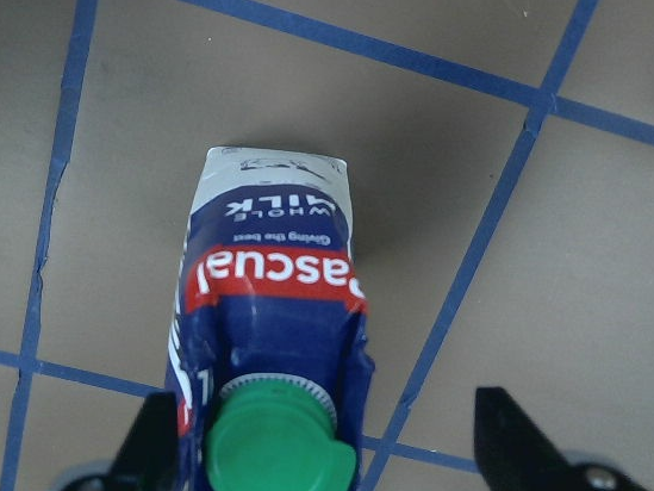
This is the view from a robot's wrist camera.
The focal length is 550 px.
Relative to the gripper, how far over to the left or right is the green cap at pixel x=271, y=442? Use a full sentence.
Answer: The sideways correction needed to align the end effector with the green cap at pixel x=271, y=442 is 1.4cm left.
